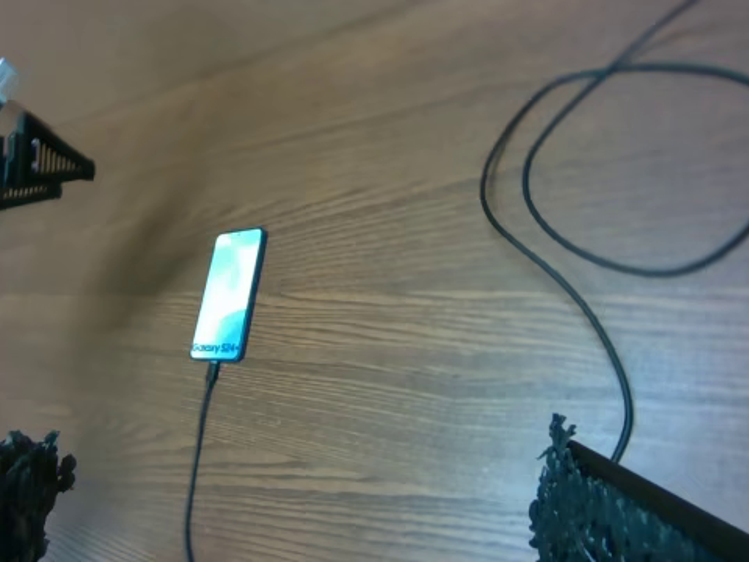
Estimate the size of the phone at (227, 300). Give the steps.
Real size ≈ 16.1 cm
Endpoints: (215, 361), (242, 230)
Apparent size = √((242 - 215)² + (361 - 230)²) = 134 px
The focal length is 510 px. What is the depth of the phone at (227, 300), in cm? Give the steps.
Distance = focal length × real size / apparent size = 510 × 16.1 / 134 = 61.3 cm
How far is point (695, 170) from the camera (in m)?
0.381
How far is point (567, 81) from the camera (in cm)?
46.5
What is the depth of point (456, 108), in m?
0.522
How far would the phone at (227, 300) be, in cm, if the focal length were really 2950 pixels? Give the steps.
Distance = focal length × real size / apparent size = 2950 × 16.1 / 134 = 354.4 cm
